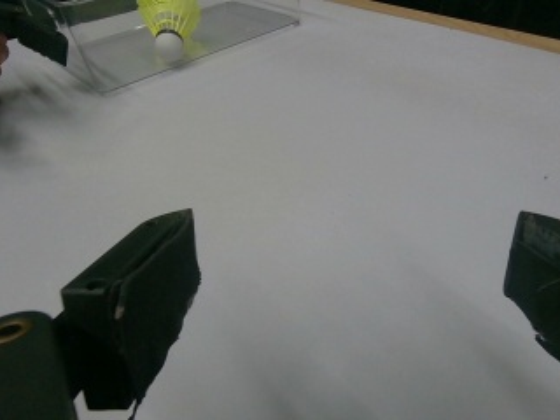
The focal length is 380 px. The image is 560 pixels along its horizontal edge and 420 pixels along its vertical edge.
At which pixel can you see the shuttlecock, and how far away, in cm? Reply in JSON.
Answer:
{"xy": [170, 20], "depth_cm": 38.7}

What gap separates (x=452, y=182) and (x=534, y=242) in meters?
0.159

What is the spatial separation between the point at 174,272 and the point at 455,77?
32.6cm

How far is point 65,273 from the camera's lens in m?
0.208

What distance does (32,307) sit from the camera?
0.637 feet

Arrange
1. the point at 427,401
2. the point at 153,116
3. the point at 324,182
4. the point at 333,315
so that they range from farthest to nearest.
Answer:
the point at 153,116
the point at 324,182
the point at 333,315
the point at 427,401

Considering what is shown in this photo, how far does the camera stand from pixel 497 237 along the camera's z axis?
0.192 metres

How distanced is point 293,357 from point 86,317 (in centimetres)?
11.1

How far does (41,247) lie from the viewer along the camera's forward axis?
22.5 centimetres

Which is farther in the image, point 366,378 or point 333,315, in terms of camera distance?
point 333,315

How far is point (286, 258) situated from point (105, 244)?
10.2 centimetres

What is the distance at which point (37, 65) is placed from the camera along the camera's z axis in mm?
433

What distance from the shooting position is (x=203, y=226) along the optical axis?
0.732ft

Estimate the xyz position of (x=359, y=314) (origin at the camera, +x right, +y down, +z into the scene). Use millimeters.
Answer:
(36, 47, 170)

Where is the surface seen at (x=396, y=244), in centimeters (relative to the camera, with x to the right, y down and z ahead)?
(6.2, 1.8, 19.7)

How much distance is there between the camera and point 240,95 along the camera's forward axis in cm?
33.7

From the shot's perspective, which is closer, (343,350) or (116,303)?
(116,303)

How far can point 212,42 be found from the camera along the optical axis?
435 mm
